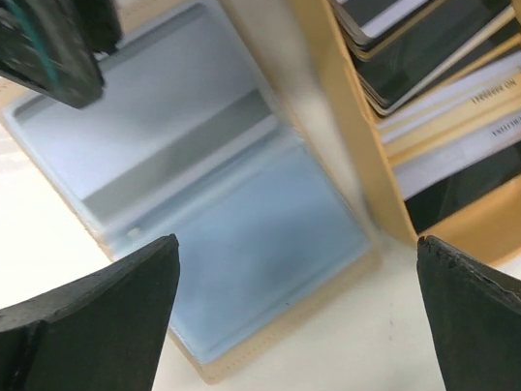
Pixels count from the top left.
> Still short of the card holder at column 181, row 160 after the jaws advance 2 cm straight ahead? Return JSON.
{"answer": true}
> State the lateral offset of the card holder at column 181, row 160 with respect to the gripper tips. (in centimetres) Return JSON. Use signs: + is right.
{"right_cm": -4.8}
